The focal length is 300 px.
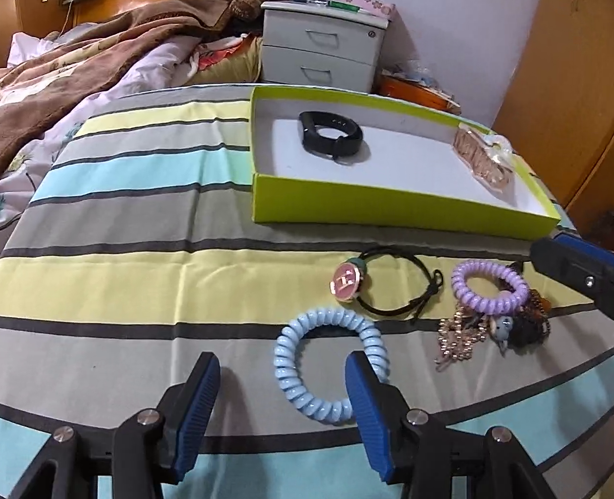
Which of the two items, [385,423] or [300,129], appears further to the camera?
[300,129]

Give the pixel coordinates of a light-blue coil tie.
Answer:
(330, 365)

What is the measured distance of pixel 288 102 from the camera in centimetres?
26.0

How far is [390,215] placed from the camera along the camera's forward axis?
7.27 inches

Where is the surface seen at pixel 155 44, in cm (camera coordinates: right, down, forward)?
(-35.3, -52.4, 54.8)

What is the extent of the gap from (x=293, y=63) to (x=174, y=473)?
3.533 feet

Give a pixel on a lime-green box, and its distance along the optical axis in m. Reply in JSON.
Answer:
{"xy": [383, 211], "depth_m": 0.181}

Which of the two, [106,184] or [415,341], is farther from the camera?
[106,184]

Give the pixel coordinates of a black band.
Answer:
(332, 136)

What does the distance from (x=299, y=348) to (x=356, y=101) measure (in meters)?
0.241

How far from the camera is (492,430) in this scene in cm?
6.5

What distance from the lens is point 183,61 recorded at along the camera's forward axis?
66.3cm

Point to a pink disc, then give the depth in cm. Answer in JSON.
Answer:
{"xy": [347, 282], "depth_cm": 14.7}

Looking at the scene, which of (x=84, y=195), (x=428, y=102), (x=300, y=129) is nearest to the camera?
(x=84, y=195)

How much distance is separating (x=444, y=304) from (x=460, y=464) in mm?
112

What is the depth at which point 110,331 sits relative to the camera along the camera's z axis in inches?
4.64

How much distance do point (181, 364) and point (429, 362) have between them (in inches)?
4.74

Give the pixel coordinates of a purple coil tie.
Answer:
[489, 287]

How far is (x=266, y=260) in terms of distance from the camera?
159mm

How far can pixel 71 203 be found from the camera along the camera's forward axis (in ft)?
0.547

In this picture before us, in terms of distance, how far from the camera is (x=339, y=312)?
0.141 m

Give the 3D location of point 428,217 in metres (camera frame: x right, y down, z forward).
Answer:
(0.082, -0.022, 0.190)
